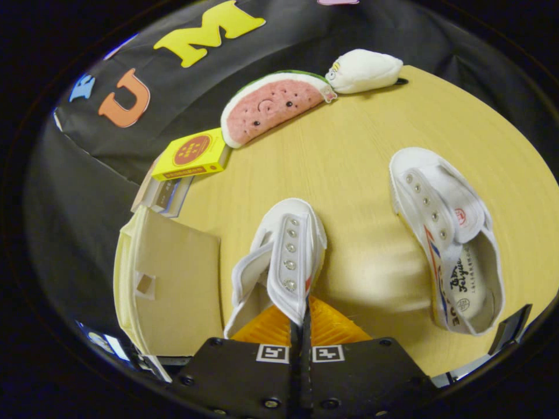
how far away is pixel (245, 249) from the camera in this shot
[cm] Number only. 30.9
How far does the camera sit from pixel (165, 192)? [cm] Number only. 53.0
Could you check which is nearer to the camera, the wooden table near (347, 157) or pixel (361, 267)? pixel (361, 267)
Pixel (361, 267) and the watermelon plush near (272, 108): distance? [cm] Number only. 40.3
